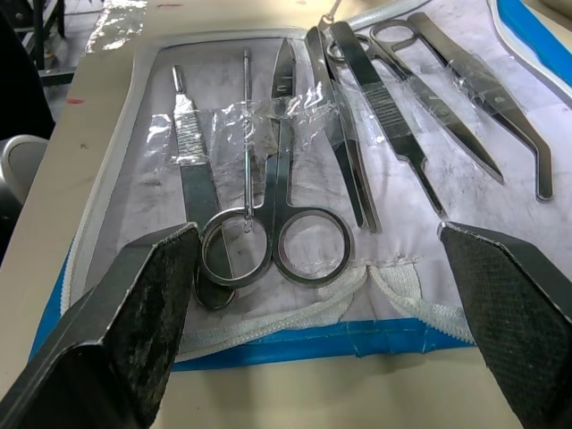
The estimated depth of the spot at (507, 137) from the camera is 11.9 cm.
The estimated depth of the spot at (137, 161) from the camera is 12.4 cm.
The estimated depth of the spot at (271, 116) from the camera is 13.2 cm.
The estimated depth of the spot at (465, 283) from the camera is 9.3 cm.
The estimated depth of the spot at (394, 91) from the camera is 13.8 cm.
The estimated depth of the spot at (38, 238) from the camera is 10.7 cm.
